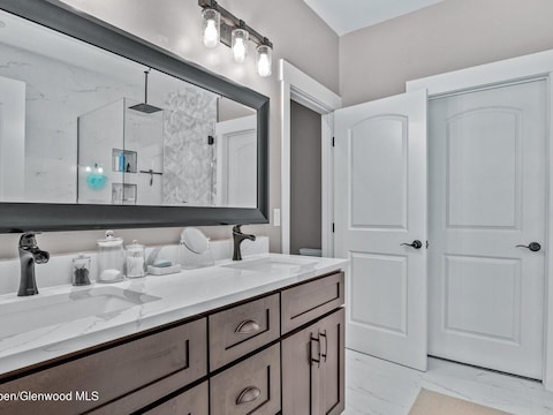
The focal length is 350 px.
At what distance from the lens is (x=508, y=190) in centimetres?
250

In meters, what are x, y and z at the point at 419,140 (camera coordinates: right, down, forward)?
(1.01, -0.48, 2.55)

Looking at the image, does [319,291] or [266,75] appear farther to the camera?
[266,75]

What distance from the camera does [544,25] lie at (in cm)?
236

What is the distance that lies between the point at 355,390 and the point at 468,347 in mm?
972

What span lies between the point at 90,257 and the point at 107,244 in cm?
7

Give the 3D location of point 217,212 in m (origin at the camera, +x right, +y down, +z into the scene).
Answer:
(-0.31, 0.03, 1.75)

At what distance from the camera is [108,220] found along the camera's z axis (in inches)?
48.4

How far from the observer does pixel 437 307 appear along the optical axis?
2.74m

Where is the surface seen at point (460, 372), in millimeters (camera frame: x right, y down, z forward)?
(1259, 1141, 2503)

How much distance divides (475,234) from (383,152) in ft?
2.87

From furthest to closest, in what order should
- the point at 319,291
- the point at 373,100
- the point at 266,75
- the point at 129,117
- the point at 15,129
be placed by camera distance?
the point at 373,100 > the point at 266,75 > the point at 319,291 > the point at 129,117 > the point at 15,129

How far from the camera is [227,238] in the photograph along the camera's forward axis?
6.09 feet

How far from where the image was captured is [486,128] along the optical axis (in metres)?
2.57

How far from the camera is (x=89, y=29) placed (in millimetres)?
1181

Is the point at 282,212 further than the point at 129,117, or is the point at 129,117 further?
the point at 282,212

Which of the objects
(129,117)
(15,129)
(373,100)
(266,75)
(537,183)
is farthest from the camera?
(373,100)

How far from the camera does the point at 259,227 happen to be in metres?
2.11

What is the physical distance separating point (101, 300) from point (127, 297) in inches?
3.5

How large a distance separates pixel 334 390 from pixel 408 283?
3.77 ft

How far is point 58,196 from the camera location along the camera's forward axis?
109cm

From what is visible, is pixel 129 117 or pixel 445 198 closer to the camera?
pixel 129 117

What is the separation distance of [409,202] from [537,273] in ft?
2.95
